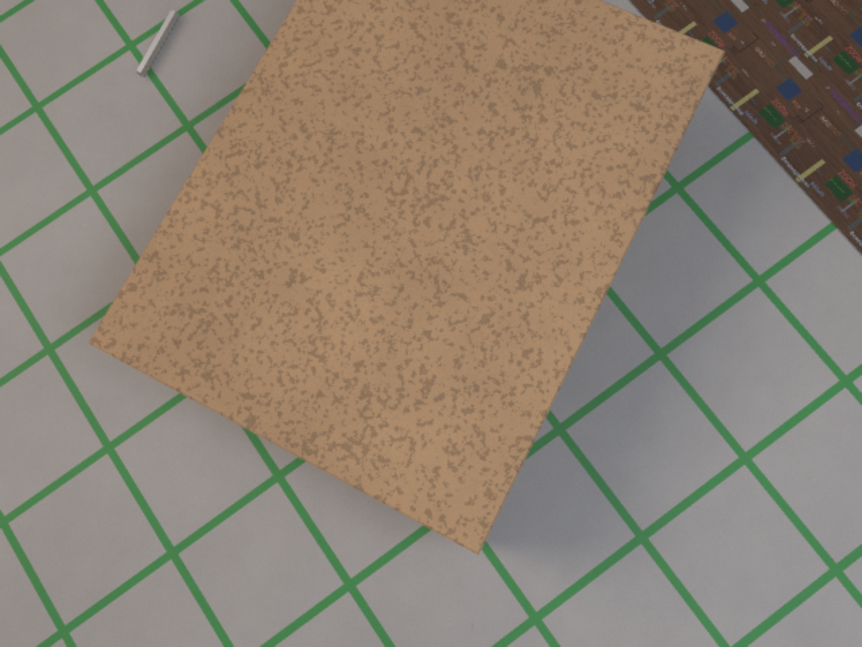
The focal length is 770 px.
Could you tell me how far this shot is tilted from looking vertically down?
13°
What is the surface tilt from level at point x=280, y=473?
0°
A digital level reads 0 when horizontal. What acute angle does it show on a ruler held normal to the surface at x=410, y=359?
90°
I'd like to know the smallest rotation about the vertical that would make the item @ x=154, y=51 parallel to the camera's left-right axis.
65°
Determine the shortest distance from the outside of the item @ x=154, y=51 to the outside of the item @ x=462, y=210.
8 cm
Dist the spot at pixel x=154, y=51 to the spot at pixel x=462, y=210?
21 cm
